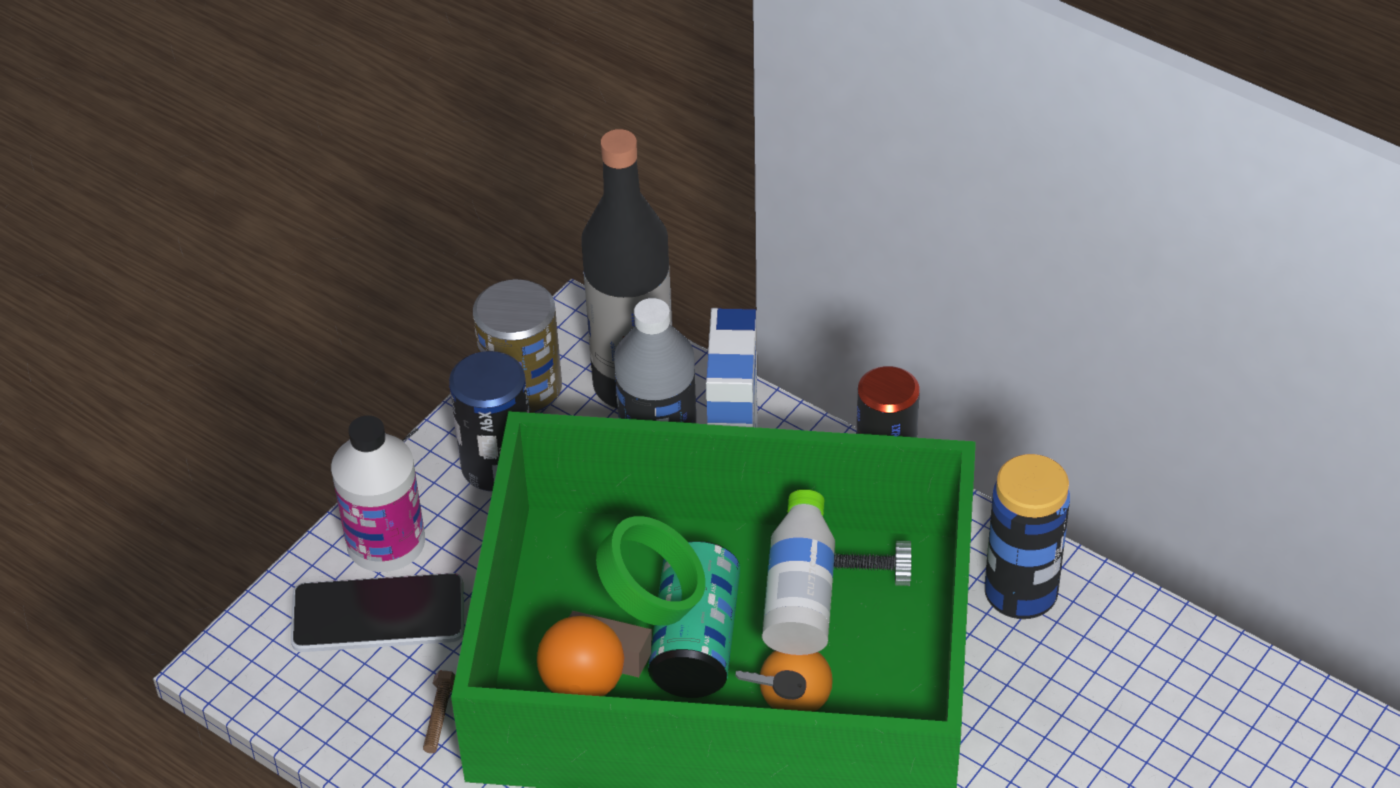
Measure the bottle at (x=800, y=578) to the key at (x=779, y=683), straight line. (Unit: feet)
0.3
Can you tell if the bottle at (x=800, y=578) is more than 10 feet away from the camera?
no
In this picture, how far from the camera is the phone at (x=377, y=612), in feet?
7.6
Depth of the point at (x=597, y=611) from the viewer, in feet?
7.6
